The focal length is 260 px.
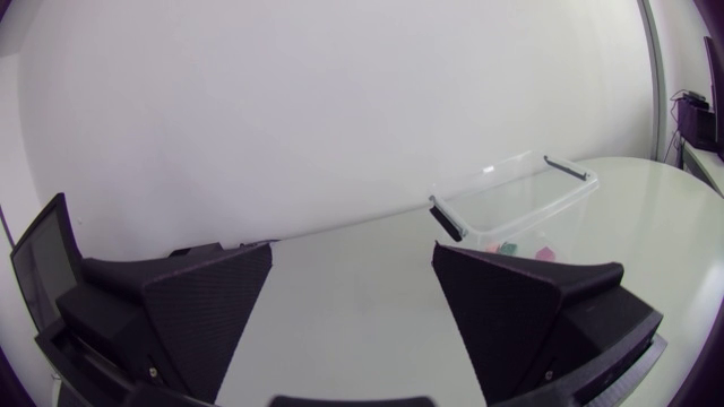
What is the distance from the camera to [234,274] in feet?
0.24

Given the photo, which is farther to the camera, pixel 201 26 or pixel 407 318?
pixel 201 26

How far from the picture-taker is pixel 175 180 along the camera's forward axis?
27.67 inches

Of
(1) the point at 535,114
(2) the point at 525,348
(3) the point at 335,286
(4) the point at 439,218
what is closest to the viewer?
(2) the point at 525,348

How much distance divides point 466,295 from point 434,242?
0.52 meters

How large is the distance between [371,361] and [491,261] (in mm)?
363

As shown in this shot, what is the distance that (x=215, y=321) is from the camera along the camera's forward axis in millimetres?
60

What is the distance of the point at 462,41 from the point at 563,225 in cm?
53.0

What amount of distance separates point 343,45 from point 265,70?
210 millimetres

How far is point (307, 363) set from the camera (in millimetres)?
347

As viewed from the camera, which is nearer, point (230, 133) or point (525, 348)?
point (525, 348)

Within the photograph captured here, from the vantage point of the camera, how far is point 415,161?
0.68 m

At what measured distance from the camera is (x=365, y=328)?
395 mm

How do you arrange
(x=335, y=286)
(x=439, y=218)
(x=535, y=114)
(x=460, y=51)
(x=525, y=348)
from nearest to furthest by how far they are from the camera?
(x=525, y=348), (x=439, y=218), (x=335, y=286), (x=460, y=51), (x=535, y=114)

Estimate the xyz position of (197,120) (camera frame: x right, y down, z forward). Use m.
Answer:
(-0.447, -0.186, 0.634)

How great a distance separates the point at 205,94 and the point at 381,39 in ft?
1.65

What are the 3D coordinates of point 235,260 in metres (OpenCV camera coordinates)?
(-0.038, 0.025, 0.076)

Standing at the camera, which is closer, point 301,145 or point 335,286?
point 335,286

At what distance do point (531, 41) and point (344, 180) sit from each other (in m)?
0.72

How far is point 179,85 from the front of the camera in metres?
0.59

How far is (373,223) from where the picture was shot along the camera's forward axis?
71.6cm

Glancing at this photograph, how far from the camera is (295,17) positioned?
541 mm

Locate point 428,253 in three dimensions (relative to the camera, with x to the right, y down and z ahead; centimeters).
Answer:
(16.9, 15.3, 53.2)
